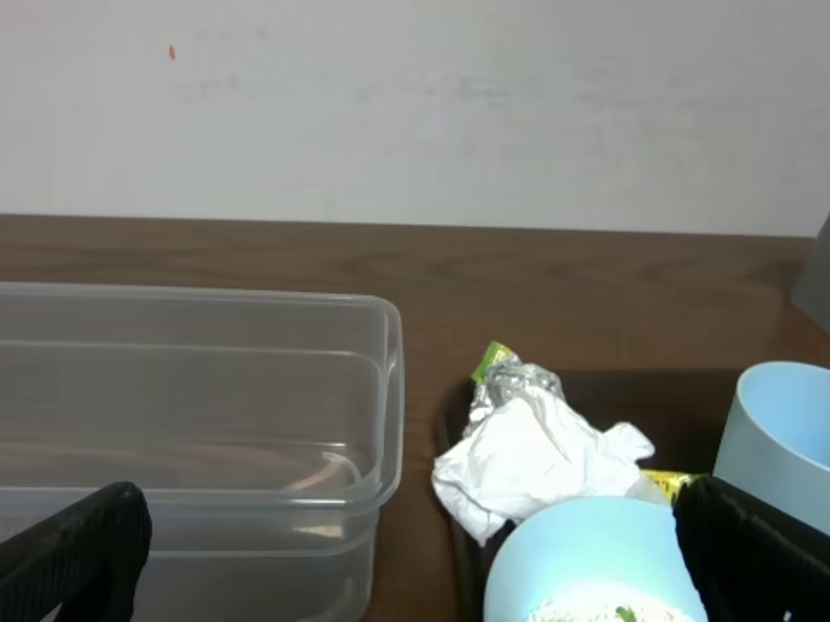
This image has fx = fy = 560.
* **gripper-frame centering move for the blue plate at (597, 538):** 0.079 m right, 0.122 m down
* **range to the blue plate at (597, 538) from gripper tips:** 0.179 m
